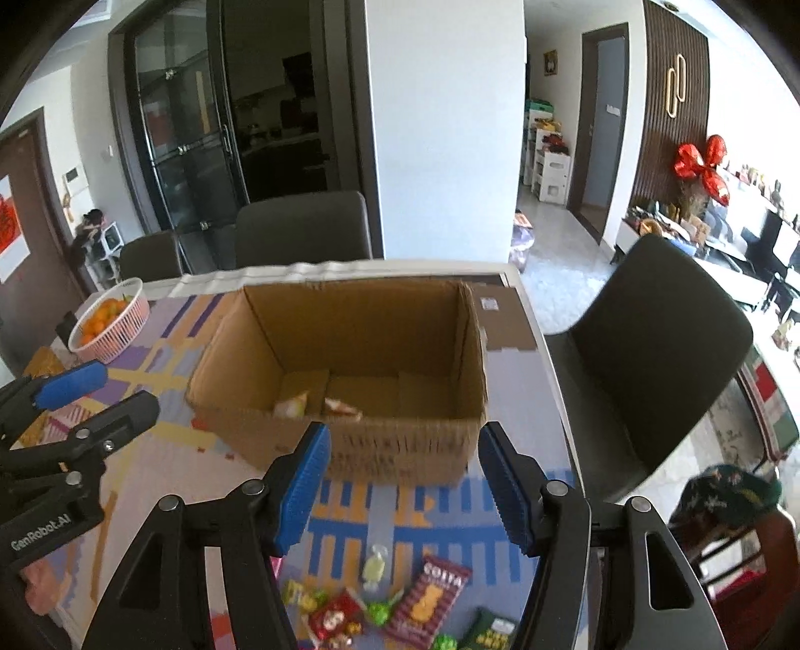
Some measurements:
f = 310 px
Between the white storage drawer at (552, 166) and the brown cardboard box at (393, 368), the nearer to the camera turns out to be the brown cardboard box.
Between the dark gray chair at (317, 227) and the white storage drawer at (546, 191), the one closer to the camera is the dark gray chair.
